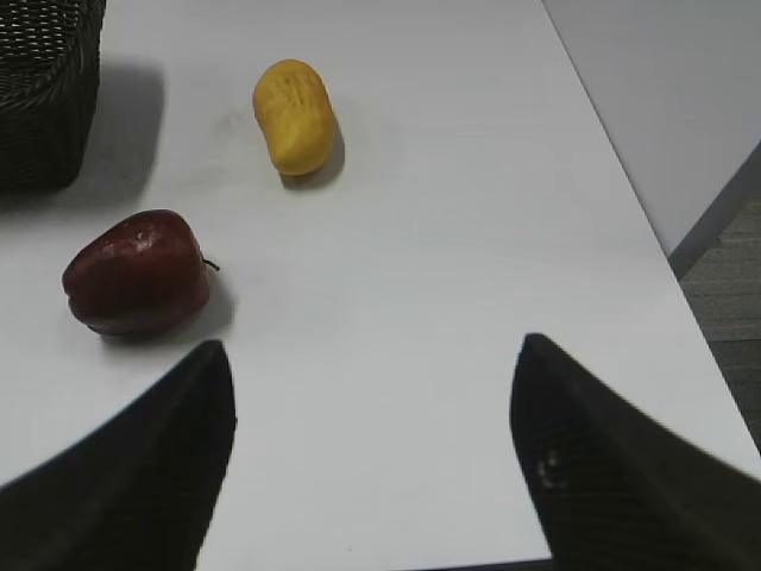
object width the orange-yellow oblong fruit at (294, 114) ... 5.7cm
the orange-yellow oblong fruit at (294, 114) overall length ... 10.2cm
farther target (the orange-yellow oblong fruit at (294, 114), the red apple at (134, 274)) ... the orange-yellow oblong fruit
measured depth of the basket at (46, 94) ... 36.8cm
